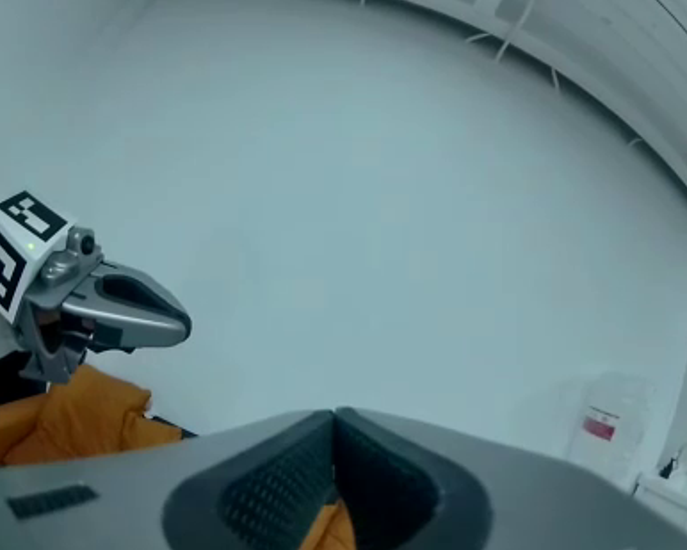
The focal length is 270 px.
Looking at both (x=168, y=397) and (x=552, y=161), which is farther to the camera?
(x=552, y=161)

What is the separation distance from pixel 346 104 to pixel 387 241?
0.579 meters

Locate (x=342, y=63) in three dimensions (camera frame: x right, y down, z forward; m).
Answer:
(0.005, -0.914, 0.985)

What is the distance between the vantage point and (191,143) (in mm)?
907

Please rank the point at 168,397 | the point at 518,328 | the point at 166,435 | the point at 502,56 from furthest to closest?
1. the point at 502,56
2. the point at 518,328
3. the point at 168,397
4. the point at 166,435

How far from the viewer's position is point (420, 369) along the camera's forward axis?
87.4 cm

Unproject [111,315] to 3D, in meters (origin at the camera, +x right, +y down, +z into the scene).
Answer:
(-0.187, 0.033, 0.173)

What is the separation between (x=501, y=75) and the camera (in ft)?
3.393

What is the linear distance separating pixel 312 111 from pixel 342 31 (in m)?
0.527

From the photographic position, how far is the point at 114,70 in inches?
36.57

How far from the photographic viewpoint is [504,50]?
3.262 feet

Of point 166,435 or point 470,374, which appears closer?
point 166,435

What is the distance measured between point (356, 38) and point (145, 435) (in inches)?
69.06

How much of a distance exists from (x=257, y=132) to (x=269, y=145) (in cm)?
8.0

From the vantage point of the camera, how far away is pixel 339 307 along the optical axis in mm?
876

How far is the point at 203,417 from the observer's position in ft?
2.627

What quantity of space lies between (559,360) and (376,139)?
3.752ft

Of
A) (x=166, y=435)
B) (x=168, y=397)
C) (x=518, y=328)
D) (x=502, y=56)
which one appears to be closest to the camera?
(x=166, y=435)

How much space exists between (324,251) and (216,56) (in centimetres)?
107.1

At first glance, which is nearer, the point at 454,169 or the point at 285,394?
the point at 285,394

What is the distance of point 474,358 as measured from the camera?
890 mm

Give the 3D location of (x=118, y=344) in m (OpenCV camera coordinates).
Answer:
(-0.190, 0.059, 0.182)

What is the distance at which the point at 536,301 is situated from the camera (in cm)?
92.7
